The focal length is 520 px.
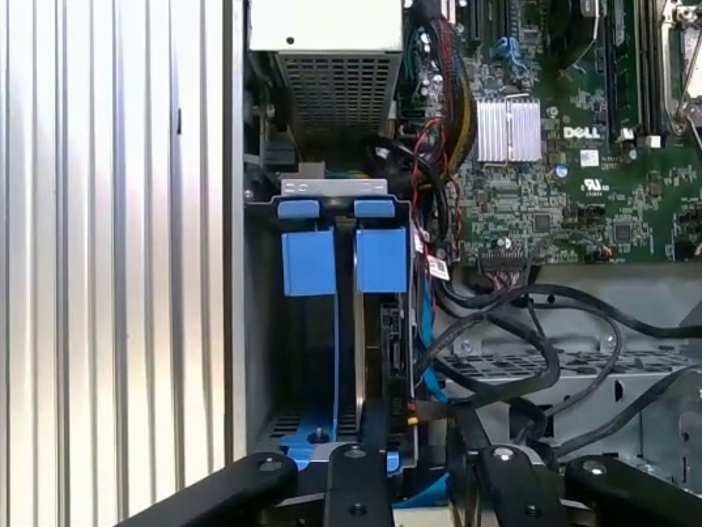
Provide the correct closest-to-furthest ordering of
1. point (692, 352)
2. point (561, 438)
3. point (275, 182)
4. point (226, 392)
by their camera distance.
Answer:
point (226, 392)
point (275, 182)
point (561, 438)
point (692, 352)

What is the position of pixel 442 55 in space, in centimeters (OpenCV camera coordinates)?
(5.1, -11.6, 28.6)

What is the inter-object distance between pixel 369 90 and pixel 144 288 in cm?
21.6

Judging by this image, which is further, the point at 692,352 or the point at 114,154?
the point at 114,154

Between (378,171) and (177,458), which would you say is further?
(177,458)

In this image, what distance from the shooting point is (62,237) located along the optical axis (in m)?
0.365

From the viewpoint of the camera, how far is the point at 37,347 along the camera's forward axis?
360mm

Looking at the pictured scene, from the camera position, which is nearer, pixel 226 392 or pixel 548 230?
pixel 226 392

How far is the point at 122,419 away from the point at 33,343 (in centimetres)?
7.9

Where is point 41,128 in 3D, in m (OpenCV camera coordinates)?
(-0.216, -0.094, 0.368)

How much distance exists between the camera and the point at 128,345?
362 mm

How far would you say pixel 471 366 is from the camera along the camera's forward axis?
30.7cm

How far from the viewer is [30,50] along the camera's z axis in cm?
37.1

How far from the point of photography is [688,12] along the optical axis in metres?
0.353

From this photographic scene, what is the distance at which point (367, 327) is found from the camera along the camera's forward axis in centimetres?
21.8

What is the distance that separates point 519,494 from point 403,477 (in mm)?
130

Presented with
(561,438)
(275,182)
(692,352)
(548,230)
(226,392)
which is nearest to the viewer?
(226,392)

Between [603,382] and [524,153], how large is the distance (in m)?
0.161

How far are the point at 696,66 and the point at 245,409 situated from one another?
0.382 meters

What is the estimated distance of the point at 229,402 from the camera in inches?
7.91

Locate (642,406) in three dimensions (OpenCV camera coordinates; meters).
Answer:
(0.147, 0.072, 0.252)

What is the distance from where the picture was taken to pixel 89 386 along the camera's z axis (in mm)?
359

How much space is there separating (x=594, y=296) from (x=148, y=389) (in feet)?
1.051
